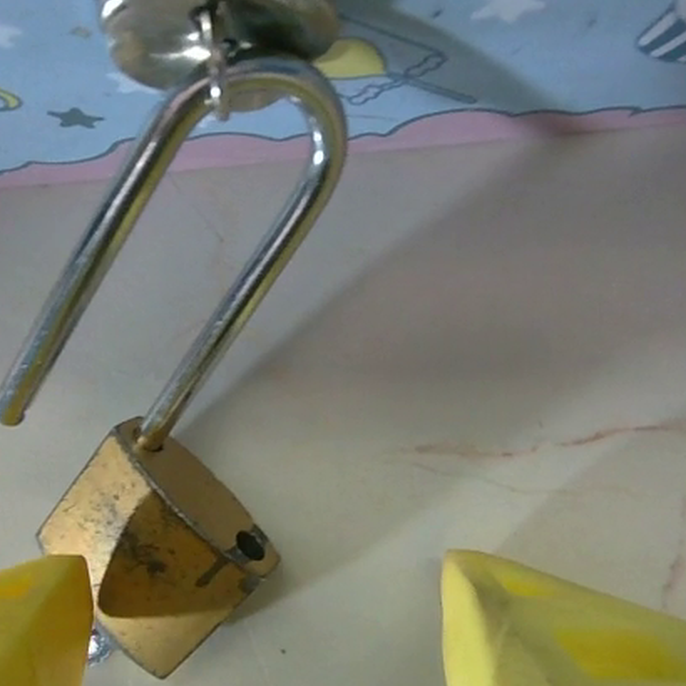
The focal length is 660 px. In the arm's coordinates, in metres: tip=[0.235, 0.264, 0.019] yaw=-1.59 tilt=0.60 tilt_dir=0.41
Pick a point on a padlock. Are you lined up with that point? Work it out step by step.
Padlock: pixel (176, 551)
Where the gripper would land if lowered straight down: (262, 589)
Gap right in the picture ≈ -0.011 m
Gap up in the picture ≈ 0.006 m
Picture right, in the arm's axes = (cos(yaw), sin(yaw)) = (cos(-1.59), sin(-1.59)) = (-0.019, -1.000)
Picture up, in the arm's axes = (-sin(yaw), cos(yaw)) = (1.000, -0.019)
Move = gap right · picture right + gap up · picture up = -0.011 · (-0.019, -1.000) + 0.006 · (1.000, -0.019) = (0.006, 0.011) m
Goal = tip + move = (0.235, 0.264) + (0.006, 0.011) = (0.241, 0.275) m
Length of the move = √(0.006² + 0.011²) = 0.013 m
Lined up (within 0.02 m)? 0.013 < 0.02, so yes
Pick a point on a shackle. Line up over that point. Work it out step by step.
Shackle: pixel (250, 71)
Where the gripper would land if lowered straight down: (262, 589)
Gap right in the picture ≈ 0.009 m
Gap up in the picture ≈ 0.058 m
Picture right, in the arm's axes = (cos(yaw), sin(yaw)) = (cos(-1.59), sin(-1.59)) = (-0.019, -1.000)
Picture up, in the arm's axes = (-sin(yaw), cos(yaw)) = (1.000, -0.019)
Move = gap right · picture right + gap up · picture up = 0.009 · (-0.019, -1.000) + 0.058 · (1.000, -0.019) = (0.058, -0.010) m
Goal = tip + move = (0.235, 0.264) + (0.058, -0.010) = (0.293, 0.254) m
Length of the move = √(0.058² + (-0.010)²) = 0.059 m
Lined up before the move (within 0.02 m)? 0.059 ≥ 0.02, so no
